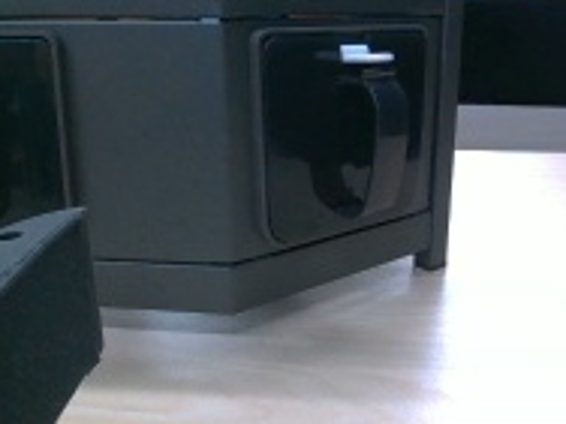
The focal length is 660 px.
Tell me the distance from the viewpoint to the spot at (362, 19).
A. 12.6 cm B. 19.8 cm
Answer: B.
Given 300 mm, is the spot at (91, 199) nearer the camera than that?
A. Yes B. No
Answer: A.
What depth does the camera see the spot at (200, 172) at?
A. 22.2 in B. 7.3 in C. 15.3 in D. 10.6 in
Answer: B.
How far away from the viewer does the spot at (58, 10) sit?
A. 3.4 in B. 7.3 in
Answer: B.
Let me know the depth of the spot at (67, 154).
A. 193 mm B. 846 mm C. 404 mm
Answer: A.
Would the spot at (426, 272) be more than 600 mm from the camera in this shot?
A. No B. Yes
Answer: A.
